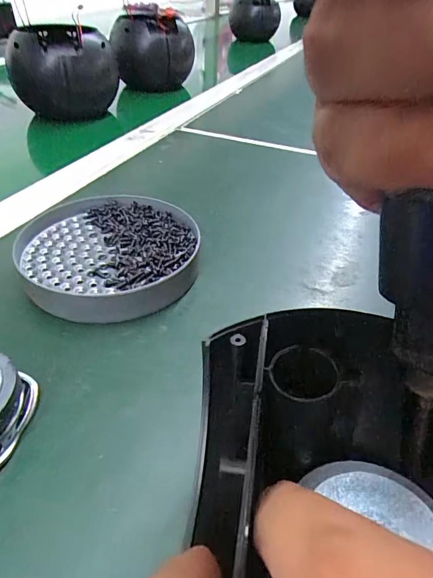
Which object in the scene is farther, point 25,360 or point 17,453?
point 25,360

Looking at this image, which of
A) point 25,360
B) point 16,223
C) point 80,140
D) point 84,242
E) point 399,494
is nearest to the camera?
point 399,494

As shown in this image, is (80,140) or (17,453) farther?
(80,140)

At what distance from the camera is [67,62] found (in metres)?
0.418

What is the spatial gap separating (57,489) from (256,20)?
3.660 ft

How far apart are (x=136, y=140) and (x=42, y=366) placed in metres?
0.308

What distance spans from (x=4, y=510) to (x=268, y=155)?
0.382 meters

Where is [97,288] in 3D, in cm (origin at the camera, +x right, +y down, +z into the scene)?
(-6.8, 0.0, 22.4)

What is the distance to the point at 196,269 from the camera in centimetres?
25.5

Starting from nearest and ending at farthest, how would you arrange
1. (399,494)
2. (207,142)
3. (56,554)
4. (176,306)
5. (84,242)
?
(399,494), (56,554), (176,306), (84,242), (207,142)

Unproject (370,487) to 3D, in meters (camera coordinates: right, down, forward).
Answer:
(0.042, 0.054, 0.105)

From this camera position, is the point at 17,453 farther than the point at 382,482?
Yes

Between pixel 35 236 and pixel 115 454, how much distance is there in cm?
16.1

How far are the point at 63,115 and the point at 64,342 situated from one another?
0.395 m

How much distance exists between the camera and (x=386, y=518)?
0.326 feet

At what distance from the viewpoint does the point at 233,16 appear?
96.4 cm

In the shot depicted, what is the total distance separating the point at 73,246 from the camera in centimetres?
25.7

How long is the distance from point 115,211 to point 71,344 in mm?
113

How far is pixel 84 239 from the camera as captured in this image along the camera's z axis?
0.864 ft

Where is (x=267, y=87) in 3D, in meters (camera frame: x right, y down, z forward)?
(0.073, -0.290, 0.570)

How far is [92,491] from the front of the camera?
0.497ft

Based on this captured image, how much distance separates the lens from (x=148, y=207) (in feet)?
0.935

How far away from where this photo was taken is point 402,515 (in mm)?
99
